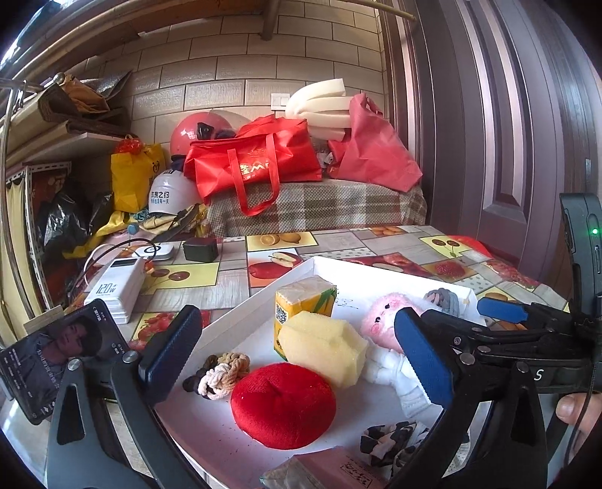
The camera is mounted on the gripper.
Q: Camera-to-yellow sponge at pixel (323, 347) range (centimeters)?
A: about 14 centimetres
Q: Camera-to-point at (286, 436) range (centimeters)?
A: about 10 centimetres
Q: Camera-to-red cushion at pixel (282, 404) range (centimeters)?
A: about 11 centimetres
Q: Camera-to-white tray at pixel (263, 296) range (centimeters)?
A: about 26 centimetres
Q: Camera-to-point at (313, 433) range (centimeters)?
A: about 11 centimetres
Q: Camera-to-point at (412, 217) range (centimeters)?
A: about 72 centimetres
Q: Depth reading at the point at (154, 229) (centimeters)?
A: about 66 centimetres
